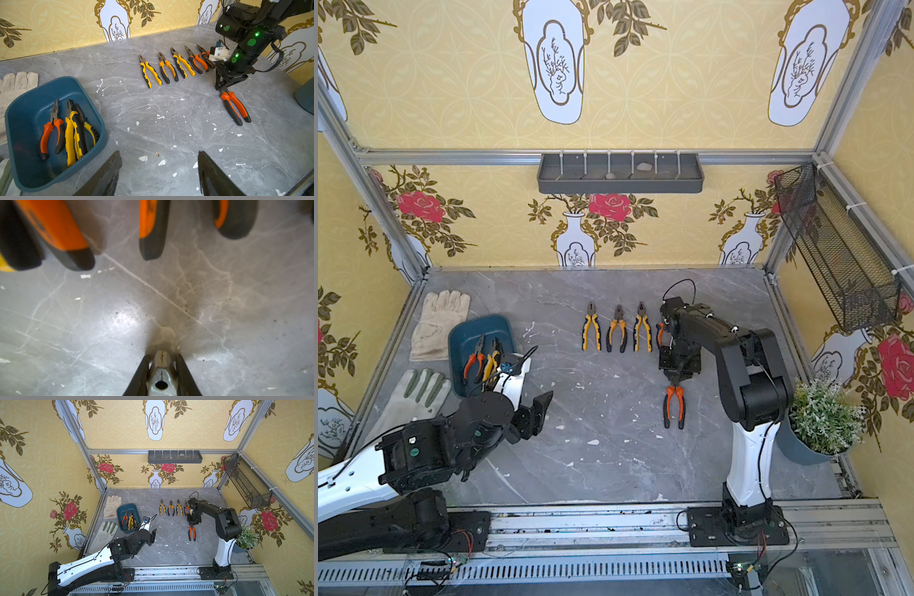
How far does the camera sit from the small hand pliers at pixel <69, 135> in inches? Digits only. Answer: 11.1
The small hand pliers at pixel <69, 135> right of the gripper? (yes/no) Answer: No.
